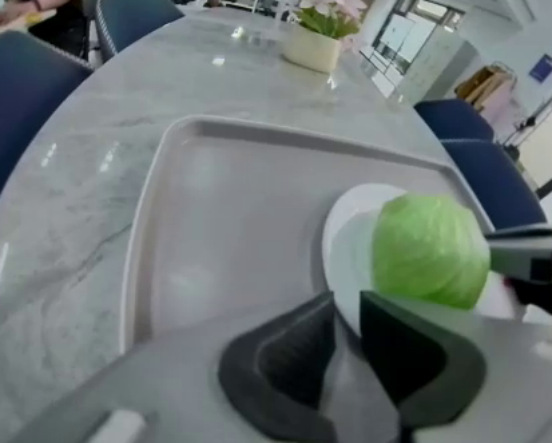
Q: Give me the range from the camera to pixel (489,72).
A: 1284 mm
Q: How far from the camera would you say pixel (250,220) is?
A: 150 mm
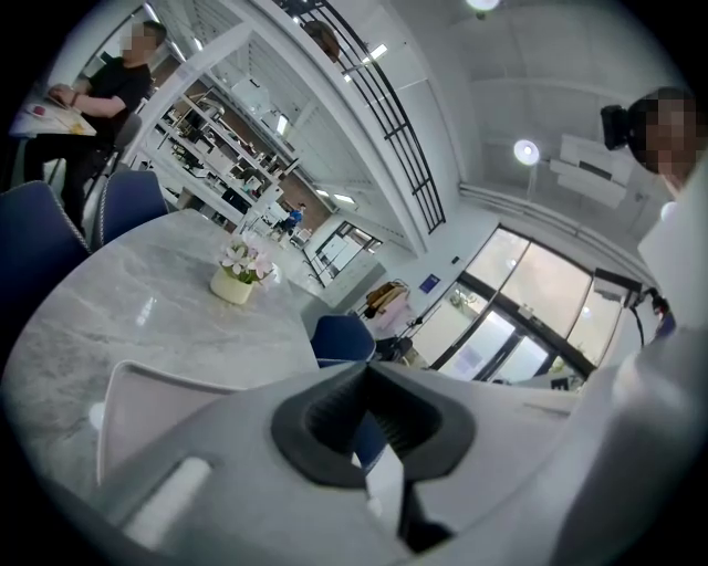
Q: Give me the range from the camera to pixel (435,359).
A: 3159 mm
Q: How far from the camera would you say pixel (253,188) is?
A: 2075 mm
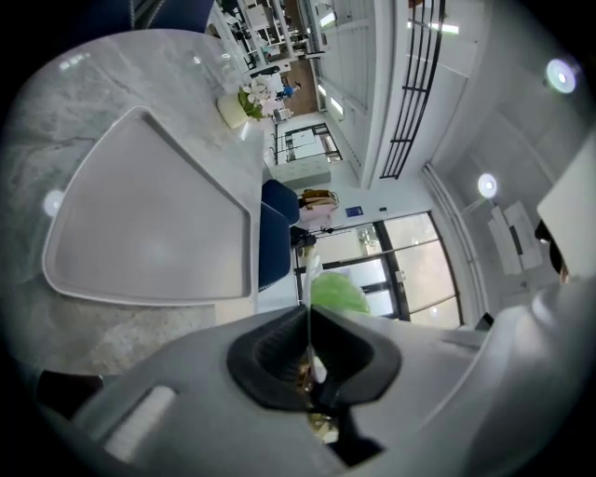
Q: Give me the range from the camera to pixel (363,127).
A: 2701 mm
Q: How far from the camera would you say pixel (331,190) is?
A: 4129 mm
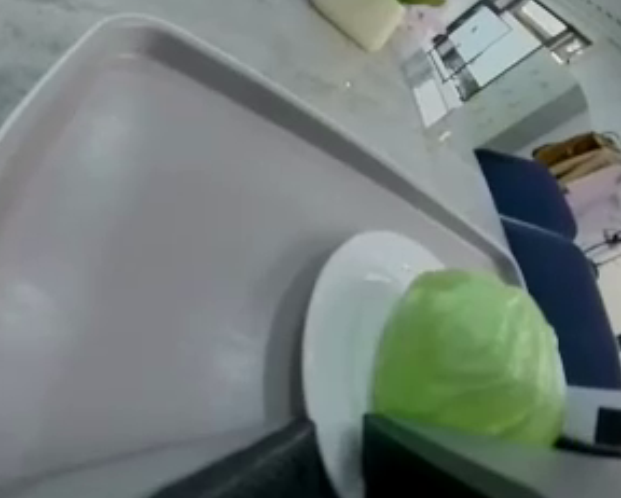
Q: Give me the range from the camera to pixel (591,74).
A: 2880 mm
Q: How far from the camera would you say pixel (212,54) is?
A: 145 mm
